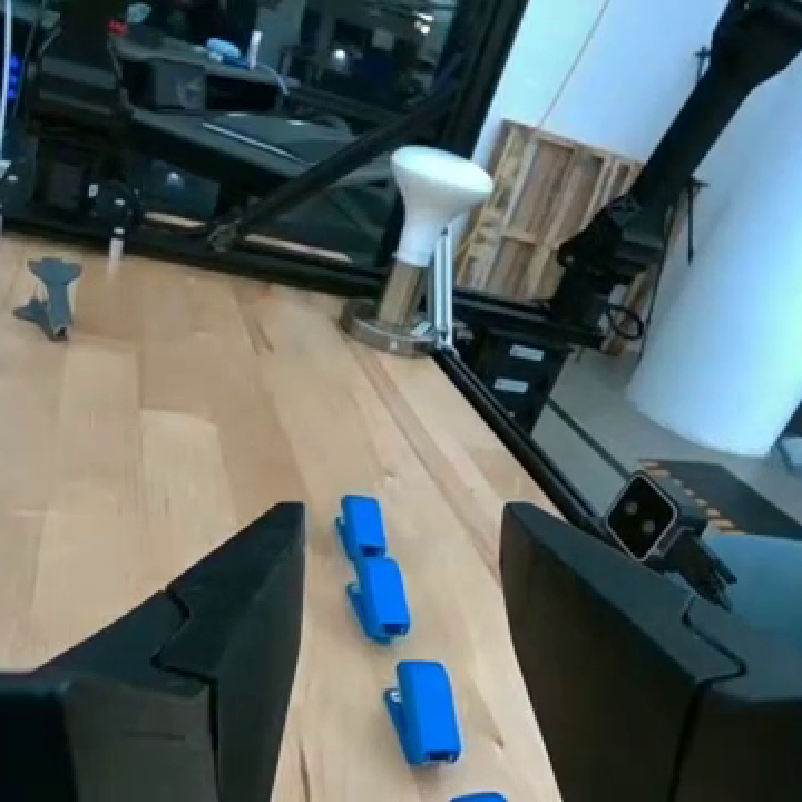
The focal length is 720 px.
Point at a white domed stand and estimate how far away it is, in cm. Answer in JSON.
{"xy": [444, 186], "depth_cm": 63.1}
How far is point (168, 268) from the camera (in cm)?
72.4
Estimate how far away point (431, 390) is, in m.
0.65
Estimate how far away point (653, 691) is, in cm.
6.4
